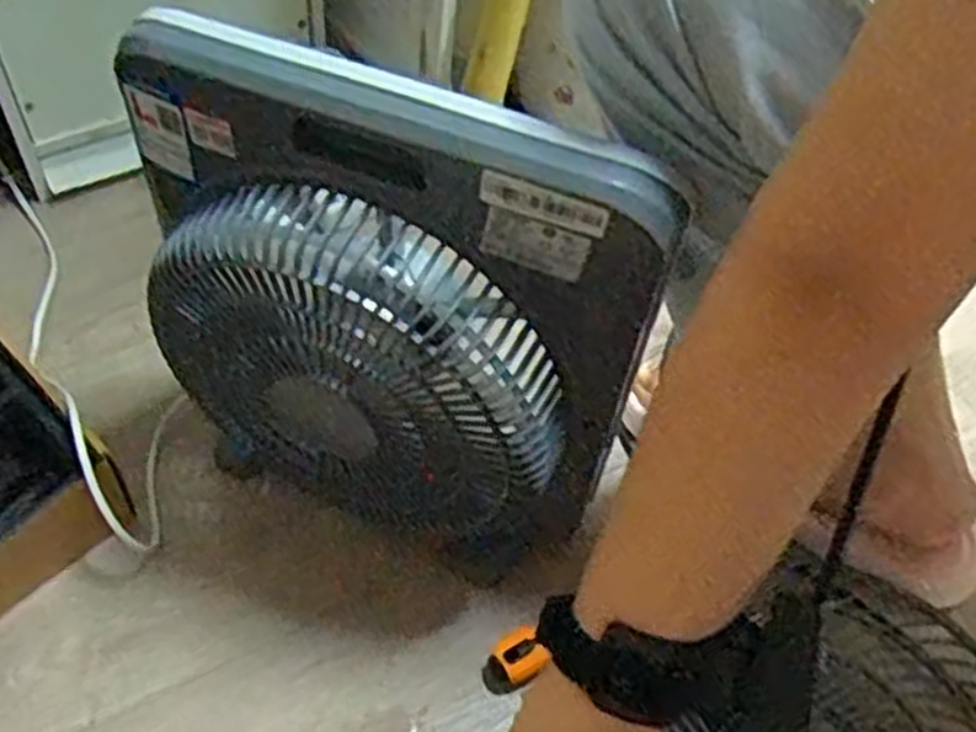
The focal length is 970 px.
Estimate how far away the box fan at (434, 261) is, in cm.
55.9
